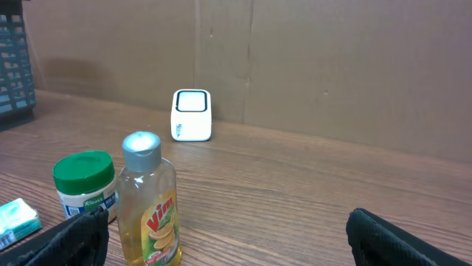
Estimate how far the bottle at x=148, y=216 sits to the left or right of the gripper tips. 7.8 cm to the left
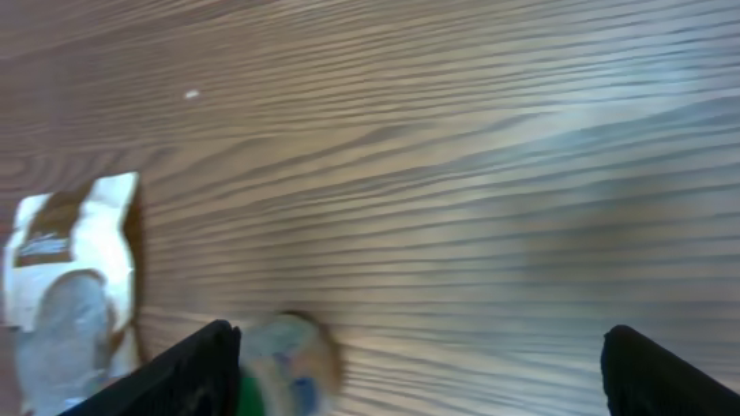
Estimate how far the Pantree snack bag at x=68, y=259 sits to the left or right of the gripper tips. 26.4 cm to the left
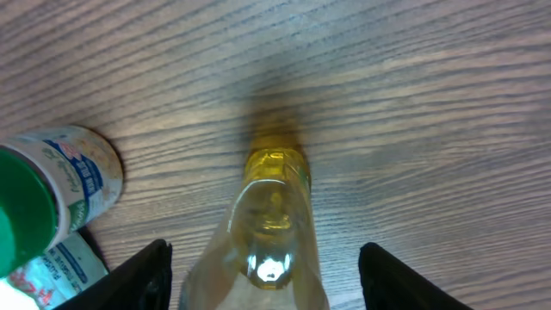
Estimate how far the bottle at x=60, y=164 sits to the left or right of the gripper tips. 11.7 cm to the left
